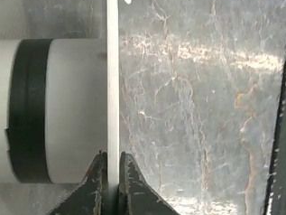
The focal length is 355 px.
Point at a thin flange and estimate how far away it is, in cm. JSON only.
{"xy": [111, 61], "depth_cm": 10.6}
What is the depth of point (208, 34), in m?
0.31
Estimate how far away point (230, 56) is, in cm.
31.7
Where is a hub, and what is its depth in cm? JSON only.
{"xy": [29, 121], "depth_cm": 16.3}
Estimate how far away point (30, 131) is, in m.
0.16
